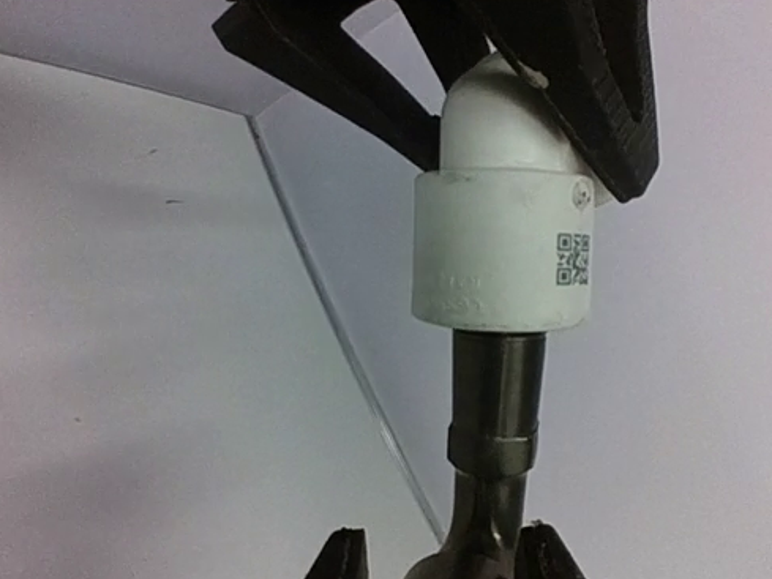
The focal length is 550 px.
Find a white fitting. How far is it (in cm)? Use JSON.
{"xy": [504, 216], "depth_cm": 9.3}
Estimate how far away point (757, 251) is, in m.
0.554
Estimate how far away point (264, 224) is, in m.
0.646
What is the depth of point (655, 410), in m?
0.596
